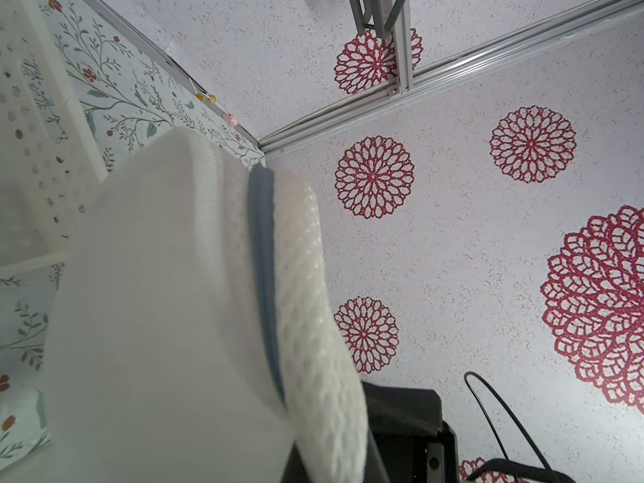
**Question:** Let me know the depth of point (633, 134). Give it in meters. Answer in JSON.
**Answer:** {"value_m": 0.581}

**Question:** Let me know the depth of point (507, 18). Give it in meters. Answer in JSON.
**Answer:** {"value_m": 0.594}

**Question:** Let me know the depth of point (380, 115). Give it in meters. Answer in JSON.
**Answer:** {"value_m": 0.764}

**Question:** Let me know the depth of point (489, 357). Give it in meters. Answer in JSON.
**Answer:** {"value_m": 0.623}

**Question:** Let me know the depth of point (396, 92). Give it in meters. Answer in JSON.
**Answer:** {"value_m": 0.724}

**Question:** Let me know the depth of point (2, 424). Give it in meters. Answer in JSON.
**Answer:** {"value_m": 0.243}

